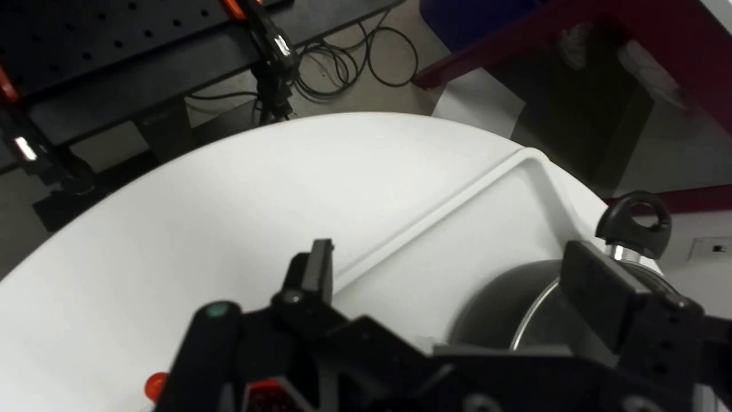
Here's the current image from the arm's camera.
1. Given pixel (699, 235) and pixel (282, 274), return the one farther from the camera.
pixel (699, 235)
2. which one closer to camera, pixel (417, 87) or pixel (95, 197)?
pixel (95, 197)
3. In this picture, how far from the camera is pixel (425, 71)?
1250 mm
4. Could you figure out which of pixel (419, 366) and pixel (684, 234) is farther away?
pixel (684, 234)
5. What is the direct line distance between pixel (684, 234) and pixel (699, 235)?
35 mm
